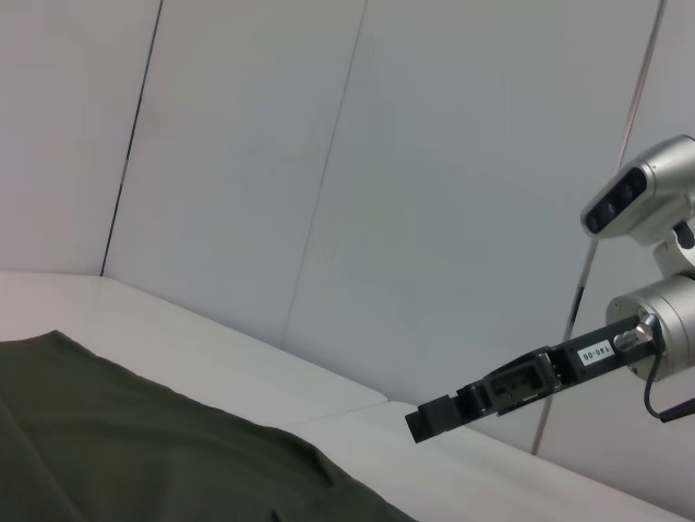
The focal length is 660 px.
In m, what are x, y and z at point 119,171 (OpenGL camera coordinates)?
(-0.389, 0.152, -1.137)

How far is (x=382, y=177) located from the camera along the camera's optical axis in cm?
92.4

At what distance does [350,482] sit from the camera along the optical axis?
1.715 ft

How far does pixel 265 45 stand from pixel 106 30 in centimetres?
25.3

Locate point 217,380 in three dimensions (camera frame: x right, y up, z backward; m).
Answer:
(-0.147, -0.135, -0.750)

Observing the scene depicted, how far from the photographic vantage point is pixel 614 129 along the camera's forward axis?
77.8 centimetres

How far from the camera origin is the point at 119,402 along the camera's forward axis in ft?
1.967

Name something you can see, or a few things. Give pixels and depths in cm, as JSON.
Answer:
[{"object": "shirt", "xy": [108, 437], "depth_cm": 52.1}]

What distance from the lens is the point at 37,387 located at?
0.587m

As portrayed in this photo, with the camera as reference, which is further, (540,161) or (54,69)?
(54,69)

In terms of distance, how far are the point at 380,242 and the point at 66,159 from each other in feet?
1.701

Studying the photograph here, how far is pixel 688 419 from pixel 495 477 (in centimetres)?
22.8

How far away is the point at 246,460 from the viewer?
539mm

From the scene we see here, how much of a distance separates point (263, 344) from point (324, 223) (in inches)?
7.97

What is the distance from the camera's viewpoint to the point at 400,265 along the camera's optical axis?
903mm

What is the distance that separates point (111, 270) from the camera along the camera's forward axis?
1.155 m

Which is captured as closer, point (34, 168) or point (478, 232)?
point (478, 232)

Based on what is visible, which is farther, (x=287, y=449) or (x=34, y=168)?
(x=34, y=168)
